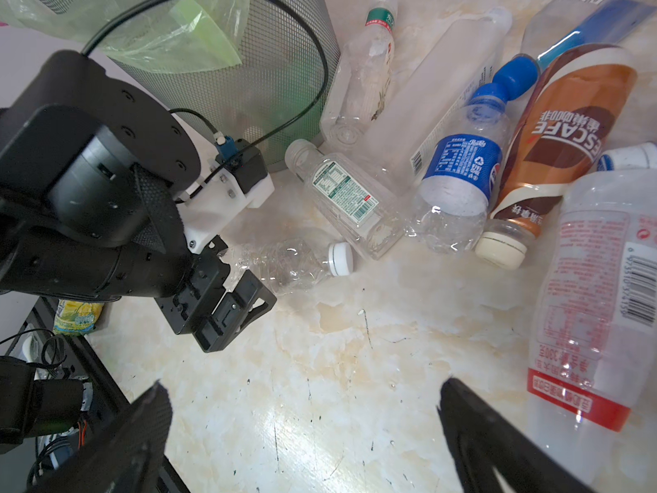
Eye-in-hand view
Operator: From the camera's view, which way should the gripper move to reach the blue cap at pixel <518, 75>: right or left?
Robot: right
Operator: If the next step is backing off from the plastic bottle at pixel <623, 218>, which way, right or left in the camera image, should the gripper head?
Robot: left
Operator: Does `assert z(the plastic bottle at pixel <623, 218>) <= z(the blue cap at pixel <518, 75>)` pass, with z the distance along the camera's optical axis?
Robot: yes
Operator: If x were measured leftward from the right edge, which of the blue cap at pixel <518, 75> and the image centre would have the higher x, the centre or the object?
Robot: the centre
